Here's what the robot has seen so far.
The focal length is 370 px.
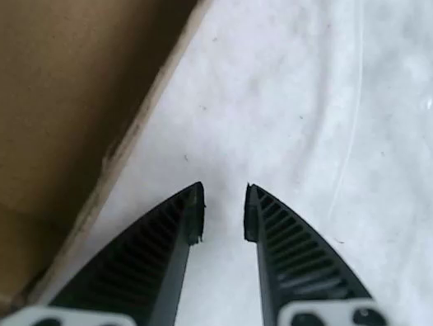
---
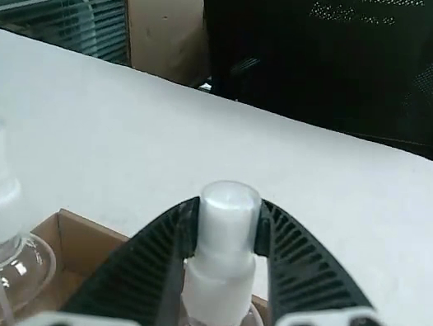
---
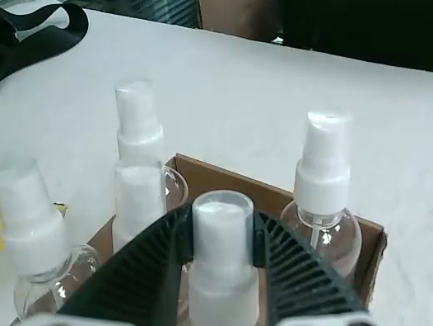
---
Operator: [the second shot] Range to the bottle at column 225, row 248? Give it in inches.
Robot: 5.1 inches
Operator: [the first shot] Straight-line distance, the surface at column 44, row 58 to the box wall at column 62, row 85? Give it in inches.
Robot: 0.5 inches
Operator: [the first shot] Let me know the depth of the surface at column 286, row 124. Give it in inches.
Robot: 6.7 inches
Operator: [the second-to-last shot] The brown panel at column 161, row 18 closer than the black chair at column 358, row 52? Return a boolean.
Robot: false
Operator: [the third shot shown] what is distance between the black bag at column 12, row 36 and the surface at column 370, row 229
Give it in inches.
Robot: 21.4 inches
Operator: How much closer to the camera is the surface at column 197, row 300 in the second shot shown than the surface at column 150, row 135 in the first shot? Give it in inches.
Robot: 0.9 inches
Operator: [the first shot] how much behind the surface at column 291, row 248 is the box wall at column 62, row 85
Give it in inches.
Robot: 2.0 inches
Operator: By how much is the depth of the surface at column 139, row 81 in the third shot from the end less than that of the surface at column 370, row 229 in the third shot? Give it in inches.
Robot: 2.5 inches
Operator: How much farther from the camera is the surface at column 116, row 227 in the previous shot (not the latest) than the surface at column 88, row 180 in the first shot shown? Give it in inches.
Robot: 5.3 inches
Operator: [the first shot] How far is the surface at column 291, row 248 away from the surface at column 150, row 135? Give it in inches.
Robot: 3.4 inches
